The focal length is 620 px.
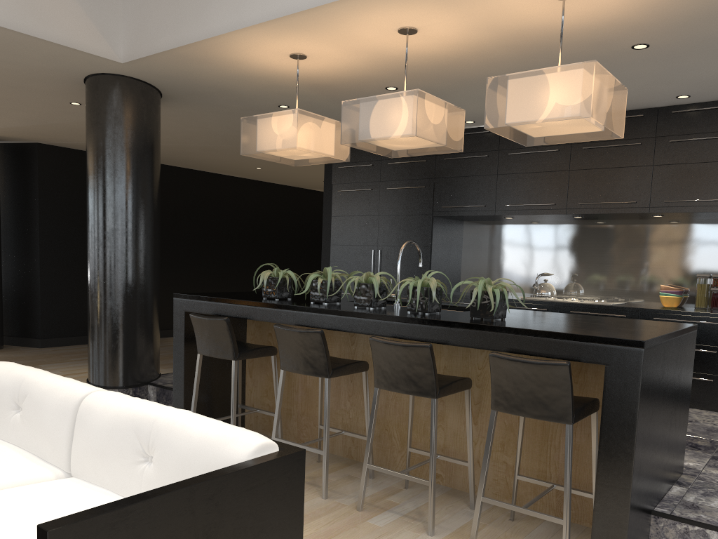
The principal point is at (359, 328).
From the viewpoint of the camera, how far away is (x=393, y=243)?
6936 millimetres

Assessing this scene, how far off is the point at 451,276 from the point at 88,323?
12.6ft

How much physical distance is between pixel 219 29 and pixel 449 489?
10.5 feet

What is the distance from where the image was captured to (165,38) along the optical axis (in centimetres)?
427

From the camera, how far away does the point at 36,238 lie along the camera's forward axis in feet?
27.2

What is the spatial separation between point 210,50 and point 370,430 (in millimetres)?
2838

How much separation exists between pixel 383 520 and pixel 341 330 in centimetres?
104

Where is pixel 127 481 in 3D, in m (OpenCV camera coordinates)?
(-0.81, 0.53, 2.16)

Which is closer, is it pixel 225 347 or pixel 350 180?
pixel 225 347

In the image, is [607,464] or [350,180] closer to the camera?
[607,464]

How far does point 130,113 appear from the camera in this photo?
4.99 metres

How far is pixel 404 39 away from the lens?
12.8ft

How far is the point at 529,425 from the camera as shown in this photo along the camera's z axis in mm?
3425

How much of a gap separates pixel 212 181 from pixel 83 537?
972 cm

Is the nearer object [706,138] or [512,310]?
[512,310]

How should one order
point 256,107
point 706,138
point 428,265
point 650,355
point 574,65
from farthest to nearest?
point 428,265
point 256,107
point 706,138
point 574,65
point 650,355

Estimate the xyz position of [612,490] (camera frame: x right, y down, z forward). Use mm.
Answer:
(1067, 678, 2604)

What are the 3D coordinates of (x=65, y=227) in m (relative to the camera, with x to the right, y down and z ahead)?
(-4.06, -1.41, 8.55)

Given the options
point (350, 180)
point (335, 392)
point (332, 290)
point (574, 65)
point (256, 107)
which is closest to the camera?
point (574, 65)

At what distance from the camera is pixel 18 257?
841cm

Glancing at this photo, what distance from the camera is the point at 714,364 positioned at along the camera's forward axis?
16.7 ft

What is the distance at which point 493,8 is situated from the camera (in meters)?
3.37

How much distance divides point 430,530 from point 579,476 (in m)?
0.86
